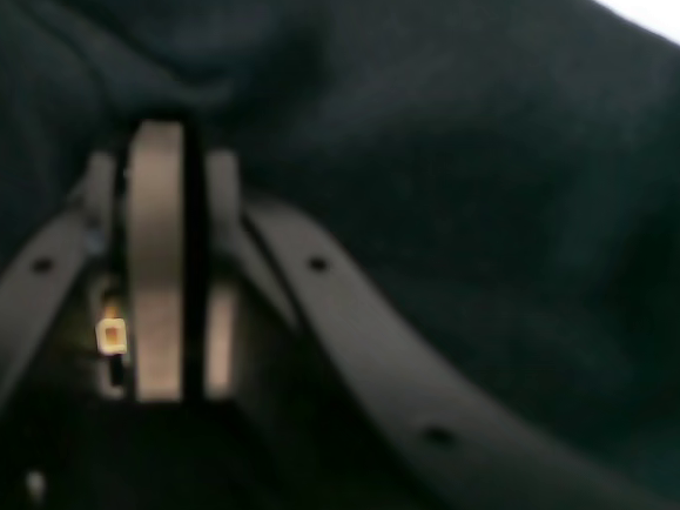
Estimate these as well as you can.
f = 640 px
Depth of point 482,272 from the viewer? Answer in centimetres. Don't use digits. Fourteen centimetres
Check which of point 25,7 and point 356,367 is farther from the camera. Point 25,7
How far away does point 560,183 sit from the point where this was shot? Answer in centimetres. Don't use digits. Fourteen centimetres
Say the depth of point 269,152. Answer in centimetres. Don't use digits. Thirteen centimetres
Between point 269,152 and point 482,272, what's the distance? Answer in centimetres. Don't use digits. Five centimetres
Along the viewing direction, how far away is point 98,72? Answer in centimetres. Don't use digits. Twelve centimetres
